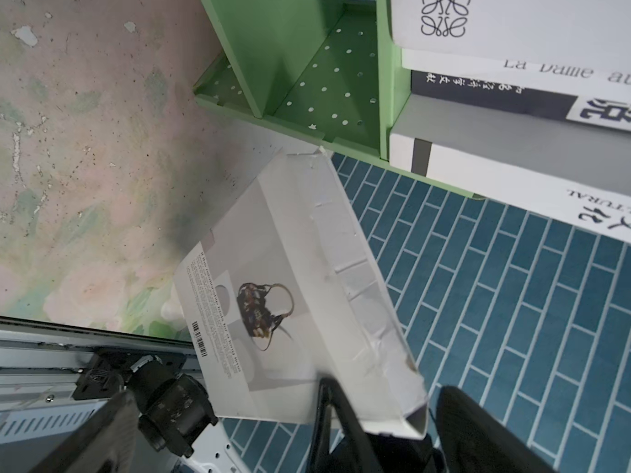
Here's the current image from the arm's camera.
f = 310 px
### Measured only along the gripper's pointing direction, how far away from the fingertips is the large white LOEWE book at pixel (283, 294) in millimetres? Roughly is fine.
110 millimeters

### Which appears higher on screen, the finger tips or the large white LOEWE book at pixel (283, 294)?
the large white LOEWE book at pixel (283, 294)

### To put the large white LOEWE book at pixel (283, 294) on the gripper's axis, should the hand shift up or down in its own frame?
down

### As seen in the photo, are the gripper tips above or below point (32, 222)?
below

